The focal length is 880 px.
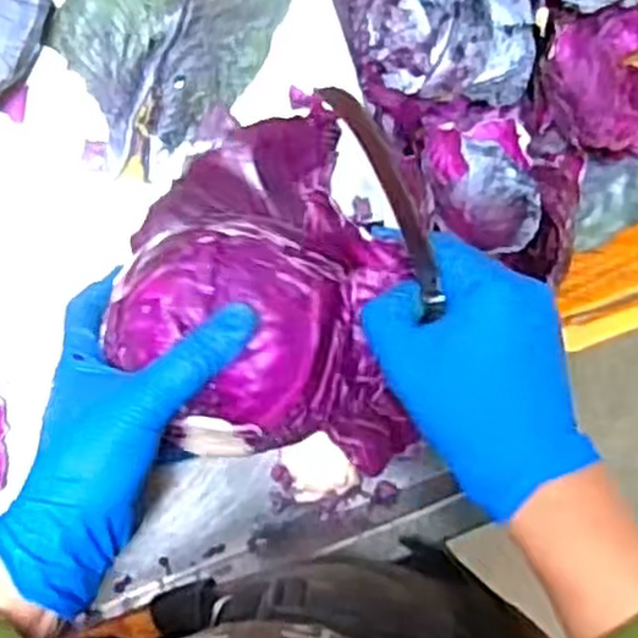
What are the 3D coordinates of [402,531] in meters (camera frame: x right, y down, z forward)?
(0.048, 0.122, 0.546)

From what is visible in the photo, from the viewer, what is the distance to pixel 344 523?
572 millimetres

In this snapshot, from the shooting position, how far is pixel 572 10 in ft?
2.87

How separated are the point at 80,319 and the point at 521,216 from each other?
53.5 cm

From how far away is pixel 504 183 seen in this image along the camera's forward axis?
2.871 ft

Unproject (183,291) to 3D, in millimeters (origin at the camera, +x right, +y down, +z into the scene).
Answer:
(-65, -14, 421)

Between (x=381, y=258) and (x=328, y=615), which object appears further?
(x=381, y=258)

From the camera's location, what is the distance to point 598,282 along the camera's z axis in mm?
945

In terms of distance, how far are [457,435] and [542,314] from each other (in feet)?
0.22

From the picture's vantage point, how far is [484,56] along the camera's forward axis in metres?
0.76

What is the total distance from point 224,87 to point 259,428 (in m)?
0.22

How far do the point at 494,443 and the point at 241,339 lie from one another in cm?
12.0

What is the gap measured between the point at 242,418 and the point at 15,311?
32.4 cm

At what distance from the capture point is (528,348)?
405 millimetres

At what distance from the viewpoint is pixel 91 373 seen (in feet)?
1.37

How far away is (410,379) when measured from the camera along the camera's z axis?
420mm

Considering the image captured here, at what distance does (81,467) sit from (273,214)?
188 mm

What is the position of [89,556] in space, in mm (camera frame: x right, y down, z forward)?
(-100, 101, 389)

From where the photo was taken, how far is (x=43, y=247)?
0.69m
